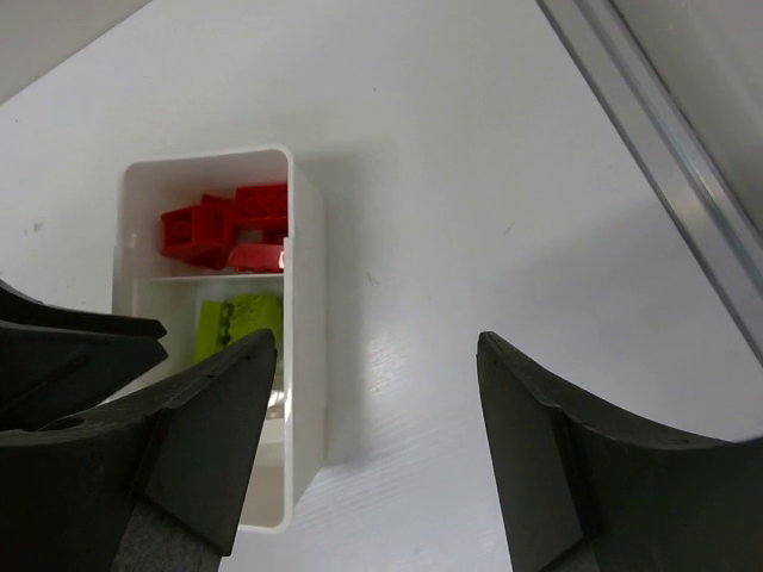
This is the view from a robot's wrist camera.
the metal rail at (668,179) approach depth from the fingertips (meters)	0.22
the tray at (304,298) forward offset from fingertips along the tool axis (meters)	0.13
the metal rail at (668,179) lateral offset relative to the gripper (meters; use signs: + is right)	+0.22
